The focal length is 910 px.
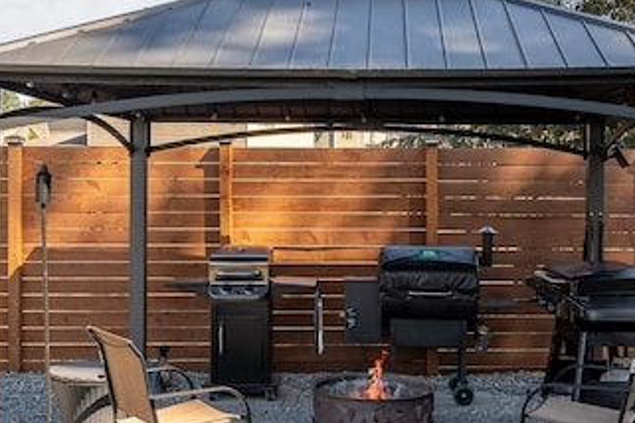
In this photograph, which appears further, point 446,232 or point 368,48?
point 446,232

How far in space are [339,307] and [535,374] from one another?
68.1 inches

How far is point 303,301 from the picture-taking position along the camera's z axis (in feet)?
24.9

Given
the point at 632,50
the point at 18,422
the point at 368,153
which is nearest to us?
the point at 632,50

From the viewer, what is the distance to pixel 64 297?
7.70 m

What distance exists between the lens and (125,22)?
16.5ft

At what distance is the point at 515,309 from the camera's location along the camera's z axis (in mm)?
7438

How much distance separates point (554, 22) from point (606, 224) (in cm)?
305

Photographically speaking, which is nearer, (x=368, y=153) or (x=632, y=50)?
(x=632, y=50)

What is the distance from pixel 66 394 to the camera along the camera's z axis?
4973 mm

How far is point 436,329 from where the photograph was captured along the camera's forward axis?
255 inches

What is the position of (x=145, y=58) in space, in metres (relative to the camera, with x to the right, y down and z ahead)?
(-0.85, -0.76, 4.55)

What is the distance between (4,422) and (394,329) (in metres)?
2.70

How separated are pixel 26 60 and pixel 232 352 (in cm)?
302

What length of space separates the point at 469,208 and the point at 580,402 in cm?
238

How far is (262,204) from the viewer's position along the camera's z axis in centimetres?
761

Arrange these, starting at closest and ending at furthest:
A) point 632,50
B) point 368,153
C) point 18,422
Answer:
point 632,50 → point 18,422 → point 368,153

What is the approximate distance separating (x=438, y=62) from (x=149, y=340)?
13.9 ft

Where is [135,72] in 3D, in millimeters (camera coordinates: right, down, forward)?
(-878, -675, 4465)

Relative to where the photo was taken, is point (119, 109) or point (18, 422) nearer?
point (119, 109)

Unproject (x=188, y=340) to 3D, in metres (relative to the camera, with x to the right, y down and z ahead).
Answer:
(-1.07, 1.08, 7.71)

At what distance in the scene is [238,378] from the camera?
6.84 meters

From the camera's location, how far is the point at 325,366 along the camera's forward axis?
7.70 metres
